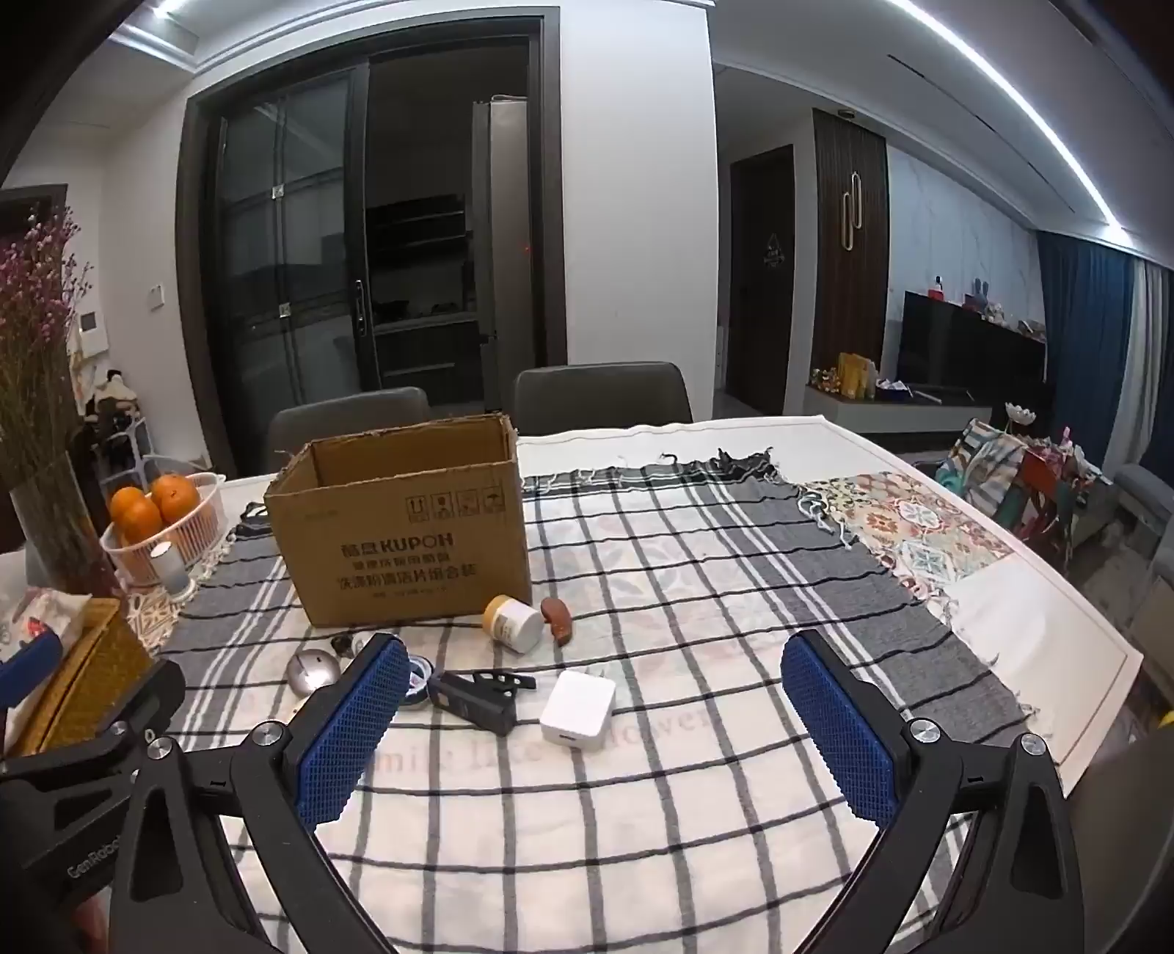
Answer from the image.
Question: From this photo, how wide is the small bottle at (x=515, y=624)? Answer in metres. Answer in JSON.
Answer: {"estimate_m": 0.052}

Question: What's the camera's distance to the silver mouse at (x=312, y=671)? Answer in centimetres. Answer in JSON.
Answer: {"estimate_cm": 30.6}

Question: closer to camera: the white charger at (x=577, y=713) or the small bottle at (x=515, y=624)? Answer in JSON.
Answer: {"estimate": "white charger"}

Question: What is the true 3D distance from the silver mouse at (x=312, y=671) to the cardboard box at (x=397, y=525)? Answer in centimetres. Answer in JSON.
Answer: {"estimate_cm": 14.8}

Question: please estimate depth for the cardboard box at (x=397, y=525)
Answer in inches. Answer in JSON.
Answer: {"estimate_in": 13.7}

